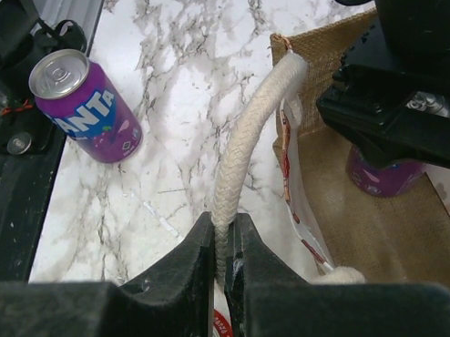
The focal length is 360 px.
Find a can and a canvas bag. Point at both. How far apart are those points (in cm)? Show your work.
Can: at (72, 88), depth ~ 29.6 cm
Canvas bag: at (402, 239), depth ~ 32.0 cm
Difference across the image ~ 31.2 cm
Depth difference = 32.0 - 29.6 = 2.4 cm
Straight-line distance = sqrt(difference across the image**2 + depth difference**2) = sqrt(31.2**2 + 2.4**2) = 31.3 cm
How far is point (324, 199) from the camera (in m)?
0.345
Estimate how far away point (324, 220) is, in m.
0.336
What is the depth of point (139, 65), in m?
0.454
